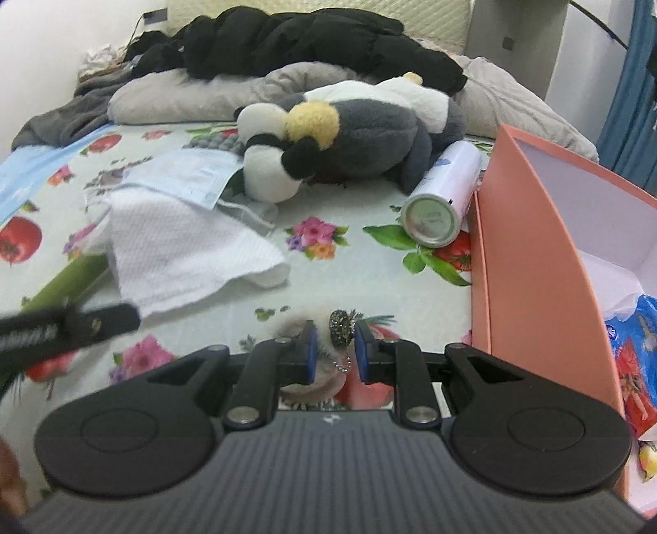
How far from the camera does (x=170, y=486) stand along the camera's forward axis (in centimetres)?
3.6

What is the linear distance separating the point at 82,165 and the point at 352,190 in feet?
1.346

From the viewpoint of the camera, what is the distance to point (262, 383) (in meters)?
0.074

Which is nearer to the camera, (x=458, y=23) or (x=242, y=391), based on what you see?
(x=242, y=391)

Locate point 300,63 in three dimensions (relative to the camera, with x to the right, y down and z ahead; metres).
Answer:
(-0.057, -0.339, 0.462)

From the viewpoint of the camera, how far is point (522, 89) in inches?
32.77

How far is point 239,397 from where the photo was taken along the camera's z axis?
0.220 ft

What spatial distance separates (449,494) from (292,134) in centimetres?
27.5

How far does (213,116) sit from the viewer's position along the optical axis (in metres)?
0.465

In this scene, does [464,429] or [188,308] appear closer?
[464,429]

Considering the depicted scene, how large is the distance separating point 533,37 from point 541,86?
364 mm

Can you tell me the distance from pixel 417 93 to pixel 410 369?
380 mm

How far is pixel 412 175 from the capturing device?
0.341m

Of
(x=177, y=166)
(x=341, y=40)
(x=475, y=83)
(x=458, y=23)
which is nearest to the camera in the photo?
(x=177, y=166)

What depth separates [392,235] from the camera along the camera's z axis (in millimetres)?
294

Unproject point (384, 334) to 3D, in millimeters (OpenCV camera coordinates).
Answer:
(36, 56, 211)

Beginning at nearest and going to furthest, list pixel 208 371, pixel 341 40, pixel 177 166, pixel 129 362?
pixel 208 371 < pixel 129 362 < pixel 177 166 < pixel 341 40

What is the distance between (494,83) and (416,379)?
43.37 inches

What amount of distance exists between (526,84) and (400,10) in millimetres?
916

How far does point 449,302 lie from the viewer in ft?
0.780

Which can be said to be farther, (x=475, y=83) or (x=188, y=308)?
(x=475, y=83)

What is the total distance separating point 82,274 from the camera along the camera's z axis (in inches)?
7.47

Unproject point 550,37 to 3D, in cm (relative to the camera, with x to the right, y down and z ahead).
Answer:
(129.5, -130.5, 110.0)
